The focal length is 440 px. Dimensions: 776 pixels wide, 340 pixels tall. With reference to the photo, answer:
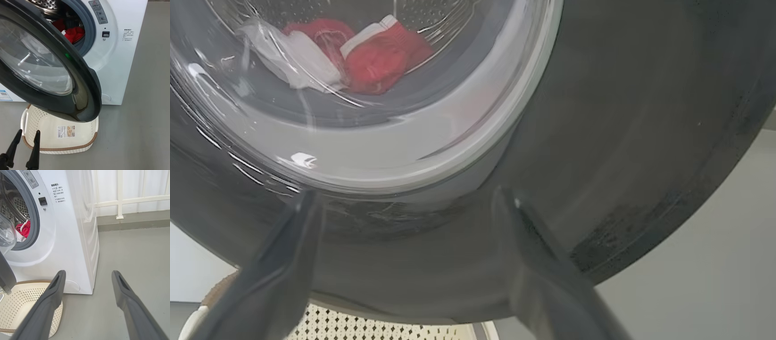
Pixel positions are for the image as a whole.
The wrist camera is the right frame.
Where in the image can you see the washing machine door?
(685, 41)

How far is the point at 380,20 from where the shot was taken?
17.94 inches

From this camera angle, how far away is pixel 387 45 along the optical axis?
0.465 meters

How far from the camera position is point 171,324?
1.784ft

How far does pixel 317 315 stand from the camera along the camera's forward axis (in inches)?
21.53

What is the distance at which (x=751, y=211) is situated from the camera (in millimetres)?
1168

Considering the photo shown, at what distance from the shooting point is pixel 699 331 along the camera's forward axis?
0.797 m

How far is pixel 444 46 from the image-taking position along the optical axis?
45.1 cm

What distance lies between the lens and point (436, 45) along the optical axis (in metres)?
0.458
